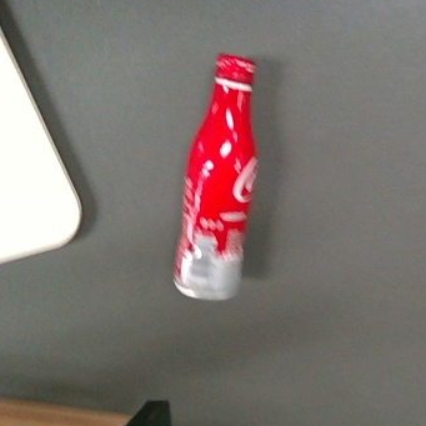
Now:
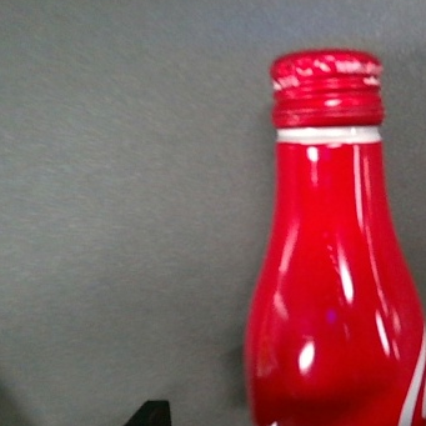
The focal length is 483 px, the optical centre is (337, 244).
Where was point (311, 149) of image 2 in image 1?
[225, 87]
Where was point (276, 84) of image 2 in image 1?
[217, 62]
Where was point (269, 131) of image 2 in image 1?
[212, 77]
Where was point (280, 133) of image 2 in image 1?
[216, 79]
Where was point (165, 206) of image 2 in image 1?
[170, 95]
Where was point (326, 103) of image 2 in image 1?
[233, 73]
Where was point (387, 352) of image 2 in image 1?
[238, 159]
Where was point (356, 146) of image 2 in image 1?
[241, 90]
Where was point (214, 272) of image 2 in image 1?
[184, 126]
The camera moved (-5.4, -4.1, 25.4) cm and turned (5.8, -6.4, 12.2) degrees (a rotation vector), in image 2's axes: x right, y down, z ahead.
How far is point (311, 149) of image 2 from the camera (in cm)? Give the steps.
In image 1: (225, 87)
Lens distortion: small
With the camera's turn undone = (225, 87) rotated by (-5.8, 6.4, -12.2) degrees = (258, 162)
Parallax in x = 258 − 311 = -53 px
Pixels from centre = 258 − 337 = -79 px
Depth = (focal length × move right − pixels from centre × move ahead) ÷ parallax = (483 × (-5.4) − (-79) × 25.4) ÷ (-53) = (-2608.2 − (-2006.6)) ÷ (-53) = -601.6 ÷ (-53) = 11.4 cm
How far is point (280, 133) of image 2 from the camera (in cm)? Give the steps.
In image 1: (216, 79)
Lens distortion: small
With the camera's turn undone = (216, 79) rotated by (-5.8, 6.4, -12.2) degrees = (249, 157)
Parallax in x = 249 − 280 = -31 px
Pixels from centre = 249 − 337 = -88 px
Depth = (focal length × move right − pixels from centre × move ahead) ÷ parallax = (483 × (-5.4) − (-88) × 25.4) ÷ (-31) = (-2608.2 − (-2235.2)) ÷ (-31) = -373 ÷ (-31) = 12.0 cm
